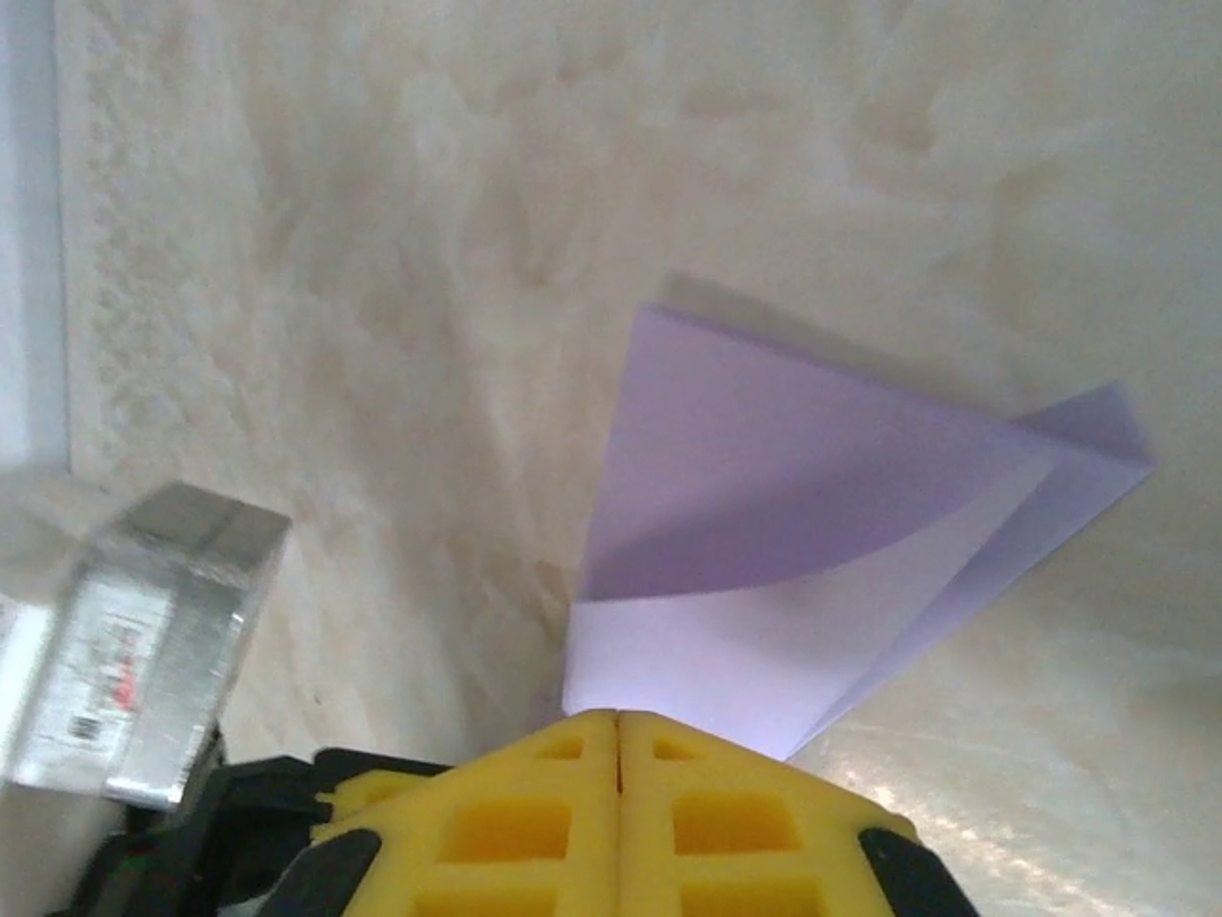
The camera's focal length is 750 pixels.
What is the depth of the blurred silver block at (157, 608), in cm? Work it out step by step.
Real size ≈ 5.2 cm
Endpoints: (91, 796), (200, 490)
Size in pixels = √((200 - 91)² + (796 - 490)²) = 325 px
Depth = focal length · real size / size in pixels = 750 · 5.2 / 325 = 12.0 cm
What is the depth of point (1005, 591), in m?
0.109
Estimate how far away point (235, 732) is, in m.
0.332
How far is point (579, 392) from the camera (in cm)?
16.7
